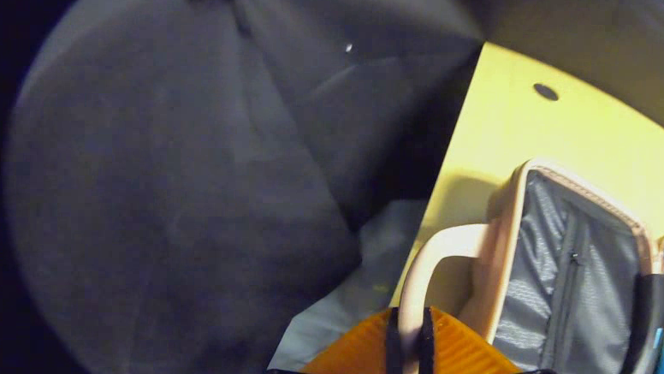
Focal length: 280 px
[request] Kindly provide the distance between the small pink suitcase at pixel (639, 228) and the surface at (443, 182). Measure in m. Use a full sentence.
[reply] Measured in 3D, the distance from the small pink suitcase at pixel (639, 228) to the surface at (443, 182) is 0.258 m.
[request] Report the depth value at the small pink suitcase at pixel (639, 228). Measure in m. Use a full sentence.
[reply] Judging by eye, the small pink suitcase at pixel (639, 228) is 0.152 m from the camera.
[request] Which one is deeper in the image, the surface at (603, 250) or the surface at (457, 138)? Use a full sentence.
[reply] Checking the surface at (457, 138) against the surface at (603, 250), the farther from the camera turns out to be the surface at (457, 138).
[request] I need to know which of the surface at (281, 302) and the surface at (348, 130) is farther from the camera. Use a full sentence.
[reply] Given the surface at (281, 302) and the surface at (348, 130), the farther one from the lens is the surface at (281, 302).
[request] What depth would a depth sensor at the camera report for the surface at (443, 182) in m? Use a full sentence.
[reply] The surface at (443, 182) has a depth from the camera of 0.304 m.
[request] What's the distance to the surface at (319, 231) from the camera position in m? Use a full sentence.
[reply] Seen from the camera, the surface at (319, 231) lies at a depth of 0.596 m.
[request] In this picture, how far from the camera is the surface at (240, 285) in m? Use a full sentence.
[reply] From the lens, the surface at (240, 285) is about 0.542 m away.
